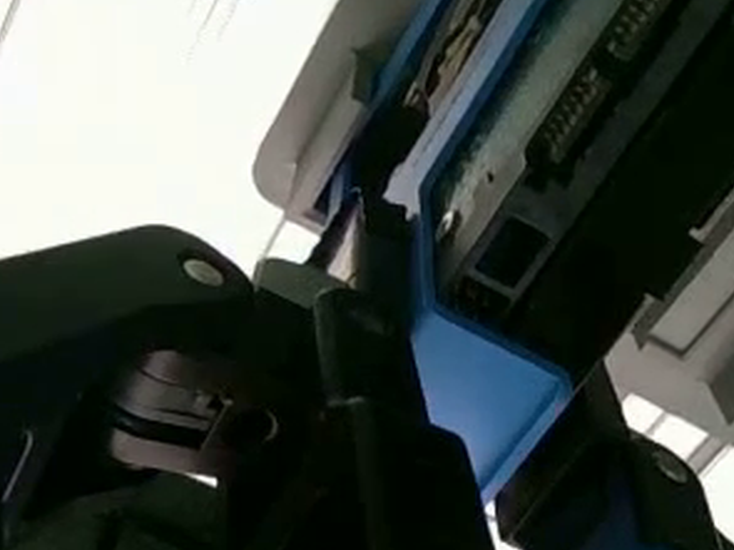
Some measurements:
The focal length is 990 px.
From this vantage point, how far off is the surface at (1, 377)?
3.2 inches, roughly.

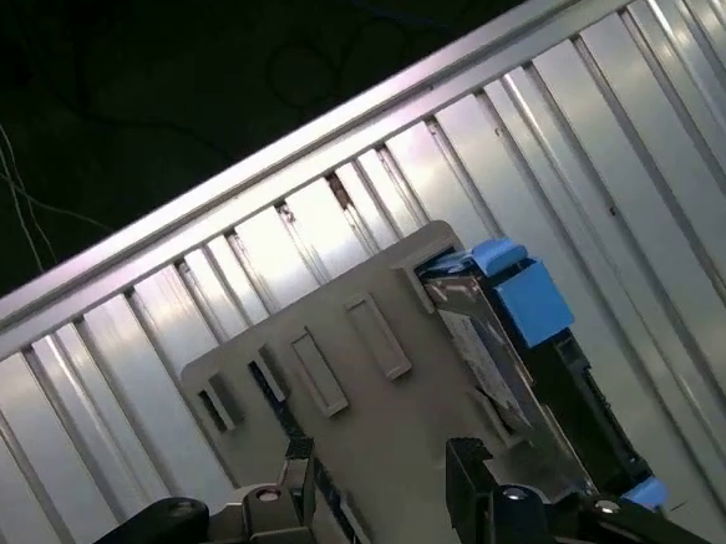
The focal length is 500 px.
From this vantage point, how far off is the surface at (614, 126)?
13.7 inches, roughly.

